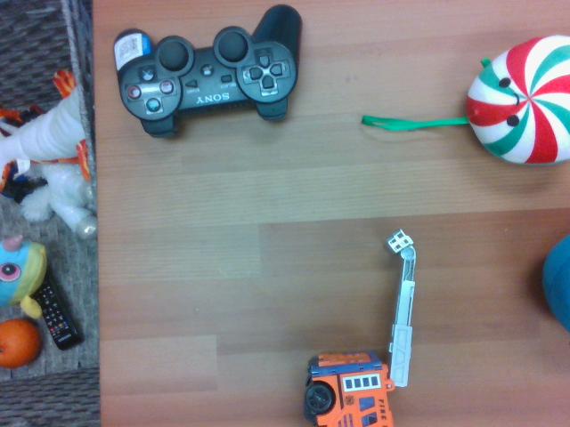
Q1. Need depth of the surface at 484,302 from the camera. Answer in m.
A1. around 0.463 m

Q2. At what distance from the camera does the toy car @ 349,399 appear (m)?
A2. around 0.401 m

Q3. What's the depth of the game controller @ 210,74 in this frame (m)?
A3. around 0.434 m

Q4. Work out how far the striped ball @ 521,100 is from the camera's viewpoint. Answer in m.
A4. around 0.407 m

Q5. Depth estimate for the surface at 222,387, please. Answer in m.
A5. around 0.461 m

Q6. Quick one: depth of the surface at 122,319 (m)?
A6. around 0.467 m

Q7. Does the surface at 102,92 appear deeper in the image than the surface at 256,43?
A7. yes

